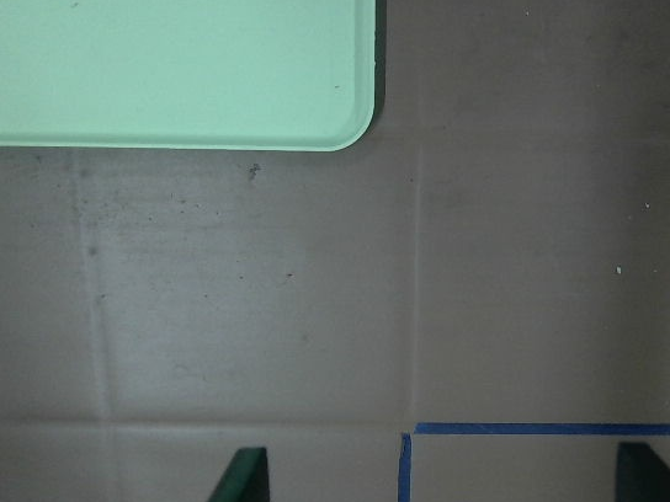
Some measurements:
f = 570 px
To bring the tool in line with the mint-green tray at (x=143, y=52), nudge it left.
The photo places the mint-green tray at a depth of three hundred ninety-six millimetres.
